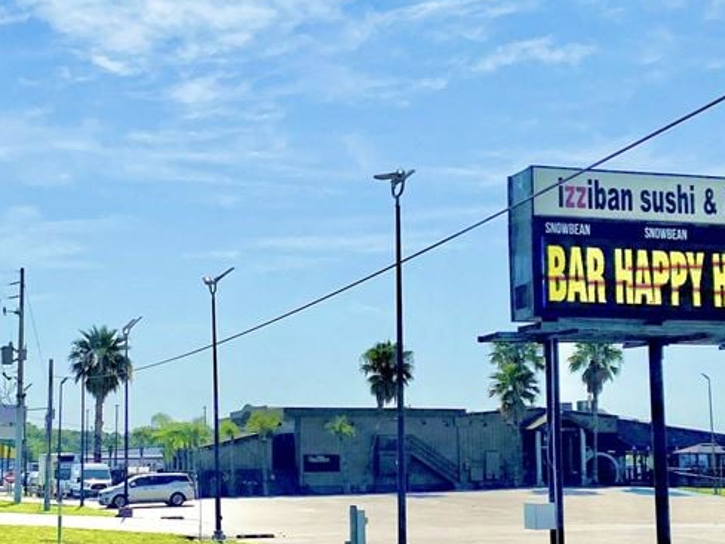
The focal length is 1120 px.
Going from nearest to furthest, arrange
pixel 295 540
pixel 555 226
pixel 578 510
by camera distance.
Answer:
pixel 555 226 → pixel 295 540 → pixel 578 510

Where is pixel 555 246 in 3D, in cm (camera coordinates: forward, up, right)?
(2440, 54, 418)

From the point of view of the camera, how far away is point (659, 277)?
2516cm

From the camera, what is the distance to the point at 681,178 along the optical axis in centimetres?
2568

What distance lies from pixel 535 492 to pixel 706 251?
5426 centimetres

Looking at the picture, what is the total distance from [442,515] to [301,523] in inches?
353

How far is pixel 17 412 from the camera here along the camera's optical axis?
63.5 m

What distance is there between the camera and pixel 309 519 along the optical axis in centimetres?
5053

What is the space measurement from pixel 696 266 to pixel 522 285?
4.22 meters

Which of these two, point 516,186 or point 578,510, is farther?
point 578,510

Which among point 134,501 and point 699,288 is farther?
point 134,501

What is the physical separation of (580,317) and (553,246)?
166cm

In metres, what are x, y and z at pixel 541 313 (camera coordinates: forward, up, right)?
(23.91, -0.89, 3.83)

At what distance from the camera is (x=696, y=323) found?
2569 cm

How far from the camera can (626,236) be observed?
25026mm

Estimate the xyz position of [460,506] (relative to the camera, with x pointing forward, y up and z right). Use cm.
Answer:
(6223, -1311, 548)

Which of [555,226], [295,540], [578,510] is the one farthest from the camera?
[578,510]

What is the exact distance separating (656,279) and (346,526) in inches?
932

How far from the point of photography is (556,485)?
24587 mm

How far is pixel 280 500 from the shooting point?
2812 inches

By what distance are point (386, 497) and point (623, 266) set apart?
170 feet

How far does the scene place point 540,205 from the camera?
2432 centimetres

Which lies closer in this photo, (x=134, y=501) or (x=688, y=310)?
(x=688, y=310)
